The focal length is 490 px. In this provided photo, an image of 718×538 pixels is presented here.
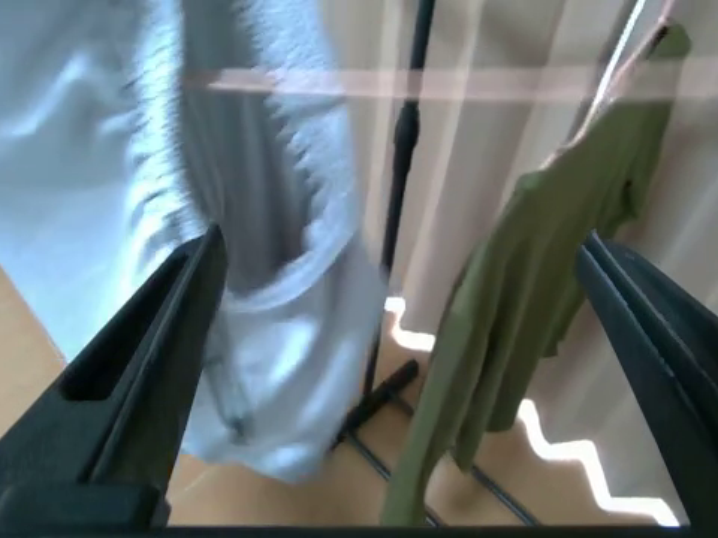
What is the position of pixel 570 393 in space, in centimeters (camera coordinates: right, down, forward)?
(45.7, 26.9, 103.0)

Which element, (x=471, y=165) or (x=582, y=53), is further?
(x=471, y=165)

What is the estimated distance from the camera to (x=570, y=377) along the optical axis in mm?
998

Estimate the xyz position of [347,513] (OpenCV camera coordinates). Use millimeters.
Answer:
(-23, 526, 1036)

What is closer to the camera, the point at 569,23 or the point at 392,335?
the point at 569,23

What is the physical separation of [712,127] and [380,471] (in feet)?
2.956

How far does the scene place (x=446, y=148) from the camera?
2.832 feet

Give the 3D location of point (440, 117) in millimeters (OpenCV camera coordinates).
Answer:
(142, -263, 833)

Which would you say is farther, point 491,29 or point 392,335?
point 392,335

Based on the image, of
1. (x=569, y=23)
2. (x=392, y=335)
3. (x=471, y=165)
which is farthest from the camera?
(x=392, y=335)

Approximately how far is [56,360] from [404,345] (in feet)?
3.042

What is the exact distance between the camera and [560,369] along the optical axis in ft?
3.310

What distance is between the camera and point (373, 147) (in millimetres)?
994

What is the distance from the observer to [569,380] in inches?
39.68

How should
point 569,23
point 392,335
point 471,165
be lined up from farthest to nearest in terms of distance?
point 392,335, point 471,165, point 569,23

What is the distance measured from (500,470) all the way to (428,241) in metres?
0.545

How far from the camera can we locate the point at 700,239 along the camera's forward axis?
667 mm

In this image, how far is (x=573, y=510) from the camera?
3.392 ft

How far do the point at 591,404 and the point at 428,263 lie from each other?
0.456 m

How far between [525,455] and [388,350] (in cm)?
41.8

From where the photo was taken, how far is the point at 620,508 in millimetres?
1037

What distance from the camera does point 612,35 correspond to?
1.924 ft

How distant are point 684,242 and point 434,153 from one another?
0.427m
